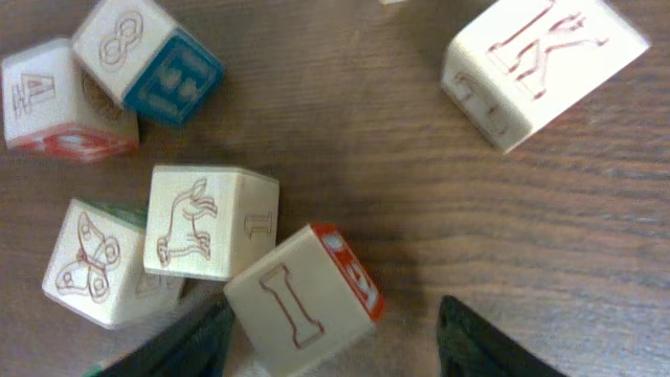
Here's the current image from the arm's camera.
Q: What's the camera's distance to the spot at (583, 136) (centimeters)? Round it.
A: 10 centimeters.
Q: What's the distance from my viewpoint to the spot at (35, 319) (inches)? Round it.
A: 6 inches.
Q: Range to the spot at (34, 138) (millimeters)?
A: 115 millimeters.
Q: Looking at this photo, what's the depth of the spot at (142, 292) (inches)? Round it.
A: 4 inches.
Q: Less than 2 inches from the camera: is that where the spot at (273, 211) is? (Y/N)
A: N.
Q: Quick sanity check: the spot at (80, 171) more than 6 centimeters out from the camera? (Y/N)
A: Y.
